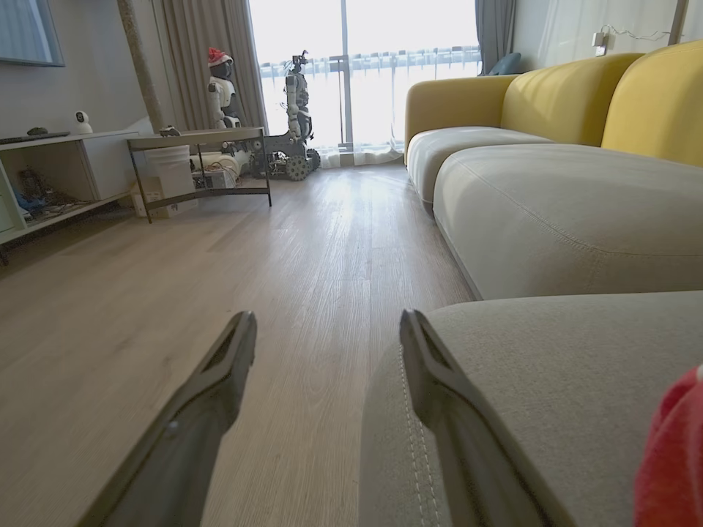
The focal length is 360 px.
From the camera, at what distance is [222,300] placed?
1.130 m

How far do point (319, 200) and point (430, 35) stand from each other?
2252 millimetres

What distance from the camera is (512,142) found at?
159.2 centimetres

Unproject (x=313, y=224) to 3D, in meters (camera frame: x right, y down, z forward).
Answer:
(-0.198, -0.197, 1.840)

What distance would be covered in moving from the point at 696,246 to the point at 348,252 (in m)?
1.070

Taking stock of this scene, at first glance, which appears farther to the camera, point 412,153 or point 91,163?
point 412,153

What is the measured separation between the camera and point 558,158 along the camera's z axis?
981 millimetres

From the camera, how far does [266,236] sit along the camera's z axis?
5.649 ft

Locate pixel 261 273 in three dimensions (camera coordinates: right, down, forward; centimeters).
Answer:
(-33.3, 3.7, 131.7)

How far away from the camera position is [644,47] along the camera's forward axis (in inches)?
63.48

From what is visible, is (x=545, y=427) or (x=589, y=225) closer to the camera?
(x=545, y=427)

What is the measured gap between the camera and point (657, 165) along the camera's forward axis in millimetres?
852

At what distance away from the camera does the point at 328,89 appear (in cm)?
358.5

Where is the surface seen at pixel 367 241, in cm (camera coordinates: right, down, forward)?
(6.4, -9.3, 155.8)

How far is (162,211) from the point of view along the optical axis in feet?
7.063

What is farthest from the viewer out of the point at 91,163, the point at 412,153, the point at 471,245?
the point at 412,153

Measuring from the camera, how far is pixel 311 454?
1.988ft

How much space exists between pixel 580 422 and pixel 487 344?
3.58 inches

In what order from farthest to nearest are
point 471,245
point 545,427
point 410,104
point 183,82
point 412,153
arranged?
1. point 183,82
2. point 410,104
3. point 412,153
4. point 471,245
5. point 545,427

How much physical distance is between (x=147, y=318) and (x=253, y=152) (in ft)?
8.607

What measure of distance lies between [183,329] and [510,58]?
3.206 meters

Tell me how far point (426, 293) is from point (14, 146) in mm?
1735
